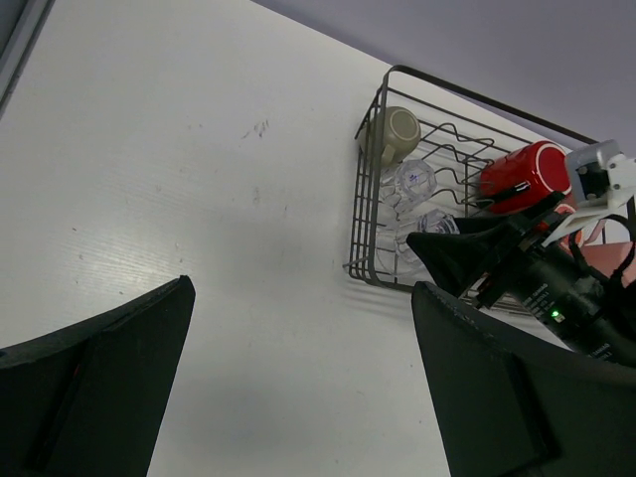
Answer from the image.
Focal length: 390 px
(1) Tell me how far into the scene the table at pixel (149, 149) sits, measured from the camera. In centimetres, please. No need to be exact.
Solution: Depth: 42 centimetres.
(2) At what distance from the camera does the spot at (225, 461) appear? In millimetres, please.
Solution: Depth: 390 millimetres.
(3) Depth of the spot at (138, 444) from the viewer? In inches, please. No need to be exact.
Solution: Estimated at 4 inches.
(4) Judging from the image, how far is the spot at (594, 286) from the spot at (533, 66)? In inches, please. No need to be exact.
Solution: They're about 15 inches apart.
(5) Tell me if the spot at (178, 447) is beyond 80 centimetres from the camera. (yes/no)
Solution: No
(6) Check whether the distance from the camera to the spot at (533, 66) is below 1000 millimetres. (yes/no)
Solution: Yes
